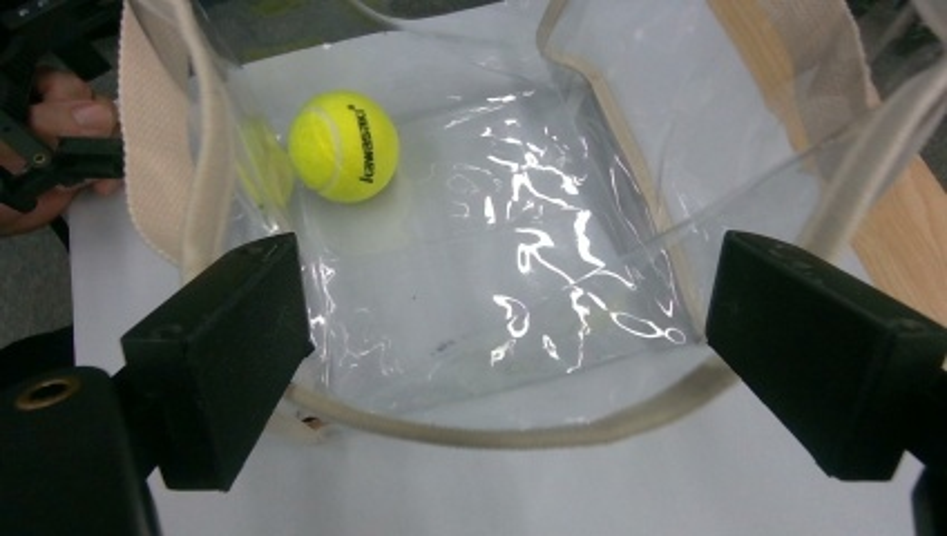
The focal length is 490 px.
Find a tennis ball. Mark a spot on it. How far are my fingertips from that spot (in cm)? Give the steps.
Where the fingertips would meet: pixel (511, 296), depth ~ 11.2 cm
Tennis ball: pixel (342, 135), depth ~ 27.7 cm
Ahead = object depth - fingertip depth = 27.7 - 11.2 = 16.5 cm
Right of the fingertips ~ -8.3 cm
Down from the fingertips ~ -8.2 cm
Straight-line distance = sqrt(ahead**2 + right**2 + down**2) = sqrt(16.5**2 + (-8.3)**2 + (-8.2)**2) = 20.2 cm
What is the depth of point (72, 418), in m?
0.057
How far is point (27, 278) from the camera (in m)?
1.093
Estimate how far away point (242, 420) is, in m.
0.075
